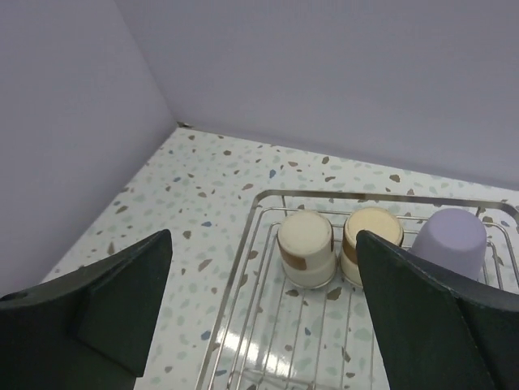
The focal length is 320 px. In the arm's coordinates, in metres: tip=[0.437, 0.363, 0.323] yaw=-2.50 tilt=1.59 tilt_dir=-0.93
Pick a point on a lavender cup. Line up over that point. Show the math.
Lavender cup: at (451, 240)
Where the gripper would land: (318, 382)
Error right in the image: about 0.152 m
Error up in the image: about 0.092 m
Image right, in the arm's axes = (cos(yaw), sin(yaw)) = (cos(-2.50), sin(-2.50)) = (-0.801, -0.598)
Image up, in the arm's axes = (-sin(yaw), cos(yaw)) = (0.598, -0.801)
Move = error right * image right + error up * image up = 0.152 * (-0.801, -0.598) + 0.092 * (0.598, -0.801) = (-0.067, -0.165) m
Target = tip + move = (0.437, 0.363) + (-0.067, -0.165) = (0.370, 0.198) m
Length of the move = sqrt((-0.067)^2 + (-0.165)^2) = 0.178 m
Lined up to begin with (within 0.02 m)? 0.178 >= 0.02, so no
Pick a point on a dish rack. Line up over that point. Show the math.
Dish rack: at (281, 336)
Where the gripper would land: (318, 382)
Error right in the image: about -0.043 m
Error up in the image: about 0.056 m
Image right, in the arm's axes = (cos(yaw), sin(yaw)) = (cos(-2.50), sin(-2.50)) = (-0.801, -0.598)
Image up, in the arm's axes = (-sin(yaw), cos(yaw)) = (0.598, -0.801)
Move = error right * image right + error up * image up = -0.043 * (-0.801, -0.598) + 0.056 * (0.598, -0.801) = (0.068, -0.019) m
Target = tip + move = (0.437, 0.363) + (0.068, -0.019) = (0.505, 0.344) m
Length of the move = sqrt(0.068^2 + (-0.019)^2) = 0.071 m
Lined up to begin with (within 0.02 m)? 0.071 >= 0.02, so no
